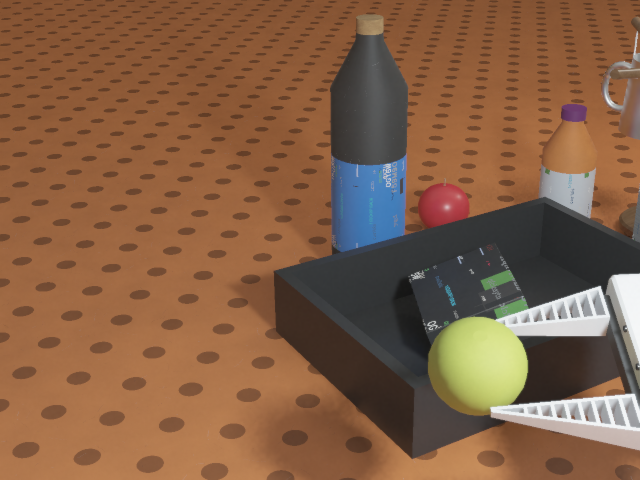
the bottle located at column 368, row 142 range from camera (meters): 1.10
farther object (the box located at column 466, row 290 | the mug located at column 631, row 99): mug
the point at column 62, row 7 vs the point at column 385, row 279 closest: point at column 385, row 279
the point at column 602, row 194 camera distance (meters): 1.42
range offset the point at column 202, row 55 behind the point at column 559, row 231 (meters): 0.94
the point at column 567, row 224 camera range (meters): 1.18
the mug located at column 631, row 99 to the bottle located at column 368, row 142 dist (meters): 0.44
